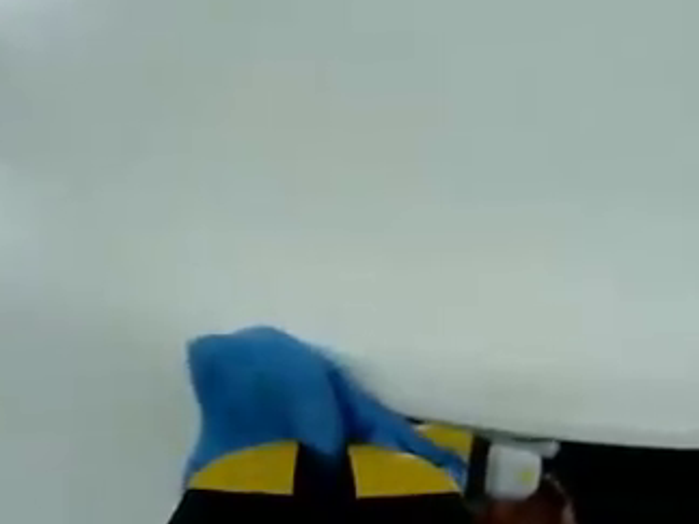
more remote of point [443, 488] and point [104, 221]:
point [104, 221]
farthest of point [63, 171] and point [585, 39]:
point [63, 171]
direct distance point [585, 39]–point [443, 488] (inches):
6.9
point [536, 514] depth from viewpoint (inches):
4.1
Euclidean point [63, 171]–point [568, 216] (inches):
10.1
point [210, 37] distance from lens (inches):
8.4
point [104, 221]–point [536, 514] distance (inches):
8.7
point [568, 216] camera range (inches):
5.7
